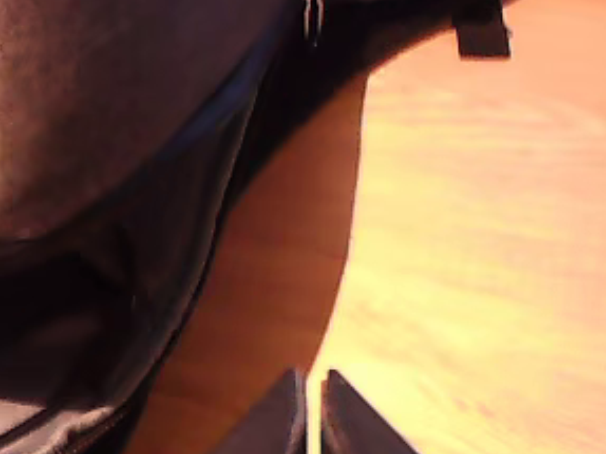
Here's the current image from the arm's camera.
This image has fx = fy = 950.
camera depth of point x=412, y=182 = 44.5 centimeters
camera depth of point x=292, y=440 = 10.9 centimeters
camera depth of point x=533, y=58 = 49.4 centimeters
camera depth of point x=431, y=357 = 39.1 centimeters
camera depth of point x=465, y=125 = 46.7 centimeters
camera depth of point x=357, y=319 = 40.1 centimeters
